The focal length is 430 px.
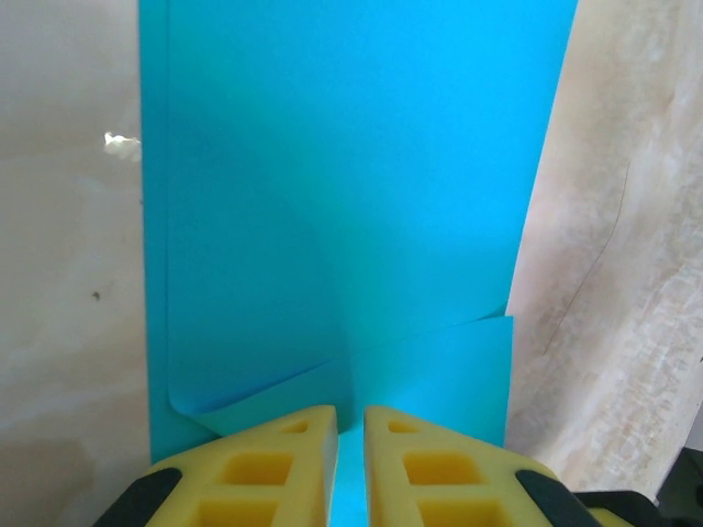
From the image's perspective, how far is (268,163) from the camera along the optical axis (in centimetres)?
6.7

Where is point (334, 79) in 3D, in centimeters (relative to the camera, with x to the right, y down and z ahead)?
(-0.2, -3.0, 6.9)

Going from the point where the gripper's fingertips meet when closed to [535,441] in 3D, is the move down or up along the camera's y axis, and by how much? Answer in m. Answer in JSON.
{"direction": "down", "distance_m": 0.038}

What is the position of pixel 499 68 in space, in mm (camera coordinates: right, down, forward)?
(33, -43, 92)

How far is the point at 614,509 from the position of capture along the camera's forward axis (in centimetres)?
11.5

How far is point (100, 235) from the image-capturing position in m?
0.056

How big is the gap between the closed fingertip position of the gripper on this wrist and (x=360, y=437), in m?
0.010

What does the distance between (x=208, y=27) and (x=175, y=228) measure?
0.088 ft

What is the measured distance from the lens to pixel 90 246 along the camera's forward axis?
0.055m

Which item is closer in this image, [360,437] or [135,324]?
[135,324]

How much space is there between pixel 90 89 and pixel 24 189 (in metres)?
0.014

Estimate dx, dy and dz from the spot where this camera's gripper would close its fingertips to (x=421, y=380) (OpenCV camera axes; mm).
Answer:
(19, -6, 16)

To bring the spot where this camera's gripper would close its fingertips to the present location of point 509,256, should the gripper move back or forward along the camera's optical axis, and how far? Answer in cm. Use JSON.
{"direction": "forward", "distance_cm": 2.5}

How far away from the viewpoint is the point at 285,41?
6.2 centimetres

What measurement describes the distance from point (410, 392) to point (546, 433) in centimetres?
11.0

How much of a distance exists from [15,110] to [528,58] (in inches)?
3.85

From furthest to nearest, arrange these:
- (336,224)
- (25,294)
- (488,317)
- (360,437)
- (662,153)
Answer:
(662,153) → (488,317) → (360,437) → (336,224) → (25,294)

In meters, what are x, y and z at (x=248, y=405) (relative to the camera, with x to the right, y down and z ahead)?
(-0.017, 0.025, 0.078)

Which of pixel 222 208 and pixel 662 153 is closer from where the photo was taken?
pixel 222 208

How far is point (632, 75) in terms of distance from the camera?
13.2cm

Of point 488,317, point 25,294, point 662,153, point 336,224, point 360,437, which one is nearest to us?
point 25,294

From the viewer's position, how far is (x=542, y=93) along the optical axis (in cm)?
10.5

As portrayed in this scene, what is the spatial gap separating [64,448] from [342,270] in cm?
5.2

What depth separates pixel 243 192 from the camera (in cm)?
6.6

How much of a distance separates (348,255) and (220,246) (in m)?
0.026

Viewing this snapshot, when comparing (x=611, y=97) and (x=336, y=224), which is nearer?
(x=336, y=224)

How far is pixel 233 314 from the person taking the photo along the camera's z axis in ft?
0.233
